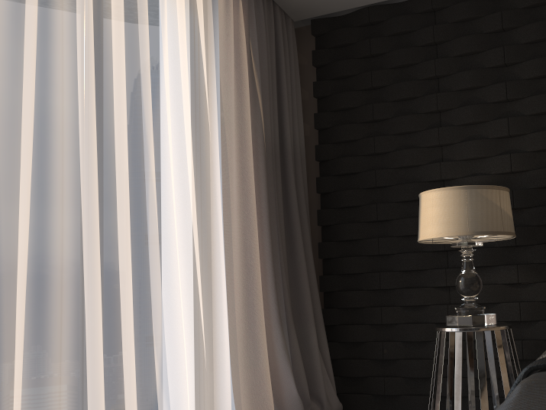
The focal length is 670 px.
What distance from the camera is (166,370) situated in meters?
2.66

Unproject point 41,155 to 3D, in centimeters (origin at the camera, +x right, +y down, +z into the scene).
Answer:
(-71, -15, 225)

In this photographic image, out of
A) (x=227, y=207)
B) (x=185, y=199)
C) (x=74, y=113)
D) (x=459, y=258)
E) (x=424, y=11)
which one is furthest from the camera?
(x=424, y=11)

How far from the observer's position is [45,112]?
227 cm

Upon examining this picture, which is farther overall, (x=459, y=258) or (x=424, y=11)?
(x=424, y=11)

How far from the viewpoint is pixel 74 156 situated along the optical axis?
7.73 feet

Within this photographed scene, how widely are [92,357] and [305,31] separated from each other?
2.74 meters

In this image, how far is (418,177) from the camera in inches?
149

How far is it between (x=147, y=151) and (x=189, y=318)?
2.48ft

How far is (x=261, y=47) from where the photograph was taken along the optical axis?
12.4ft

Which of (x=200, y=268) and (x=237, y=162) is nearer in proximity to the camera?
(x=200, y=268)

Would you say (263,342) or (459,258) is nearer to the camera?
(263,342)

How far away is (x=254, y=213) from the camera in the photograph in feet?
11.2

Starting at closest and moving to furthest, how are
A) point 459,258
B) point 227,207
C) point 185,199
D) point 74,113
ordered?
point 74,113 → point 185,199 → point 227,207 → point 459,258

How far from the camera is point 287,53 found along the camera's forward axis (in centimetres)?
414

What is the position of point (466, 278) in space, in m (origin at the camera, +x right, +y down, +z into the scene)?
(0.89, 0.34, 3.02)

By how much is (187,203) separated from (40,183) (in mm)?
839

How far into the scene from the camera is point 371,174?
12.8 ft

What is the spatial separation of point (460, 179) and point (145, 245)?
1.82 m

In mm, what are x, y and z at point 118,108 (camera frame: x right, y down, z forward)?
(-542, -344, 2537)

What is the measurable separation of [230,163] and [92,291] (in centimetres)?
120

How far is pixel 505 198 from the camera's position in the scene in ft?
9.71

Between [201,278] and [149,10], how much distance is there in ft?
3.82
